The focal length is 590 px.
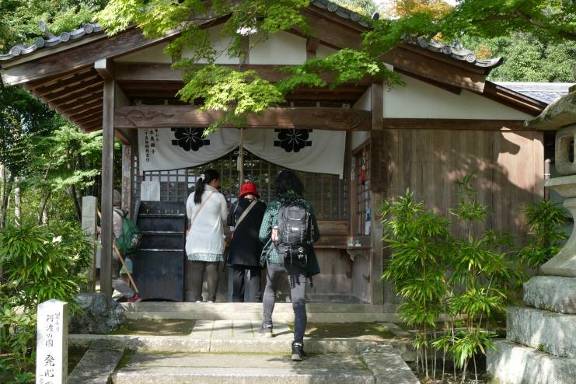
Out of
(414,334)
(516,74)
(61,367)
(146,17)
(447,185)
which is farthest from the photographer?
(516,74)

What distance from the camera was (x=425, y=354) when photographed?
6932 millimetres

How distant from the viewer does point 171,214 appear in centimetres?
1064

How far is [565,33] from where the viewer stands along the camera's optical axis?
23.0ft

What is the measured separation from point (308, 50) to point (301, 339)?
4683mm

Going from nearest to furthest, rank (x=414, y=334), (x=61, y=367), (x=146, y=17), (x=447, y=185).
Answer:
(x=61, y=367) → (x=146, y=17) → (x=414, y=334) → (x=447, y=185)

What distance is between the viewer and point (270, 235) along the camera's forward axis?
7.05 m

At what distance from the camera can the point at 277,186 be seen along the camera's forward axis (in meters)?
7.04

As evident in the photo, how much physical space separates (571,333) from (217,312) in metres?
5.03

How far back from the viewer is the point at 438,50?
8979mm

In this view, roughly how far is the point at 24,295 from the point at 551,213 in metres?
6.66

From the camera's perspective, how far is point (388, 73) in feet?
25.0

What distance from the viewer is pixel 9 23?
19007 millimetres

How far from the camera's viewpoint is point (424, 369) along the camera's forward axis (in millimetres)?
7115

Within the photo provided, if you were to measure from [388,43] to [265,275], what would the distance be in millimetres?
5690

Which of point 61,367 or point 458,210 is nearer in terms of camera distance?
point 61,367

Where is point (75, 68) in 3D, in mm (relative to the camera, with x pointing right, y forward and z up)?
(-3122, 8488, 1824)

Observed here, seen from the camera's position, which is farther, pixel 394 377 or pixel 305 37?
pixel 305 37

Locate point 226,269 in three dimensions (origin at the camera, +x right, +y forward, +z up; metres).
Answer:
(-1.17, 11.00, -1.47)

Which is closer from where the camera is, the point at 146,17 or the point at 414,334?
the point at 146,17

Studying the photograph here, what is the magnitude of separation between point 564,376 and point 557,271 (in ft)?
3.55

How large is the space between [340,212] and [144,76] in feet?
14.6

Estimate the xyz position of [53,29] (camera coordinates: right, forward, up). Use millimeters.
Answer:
(-7722, 18968, 5332)
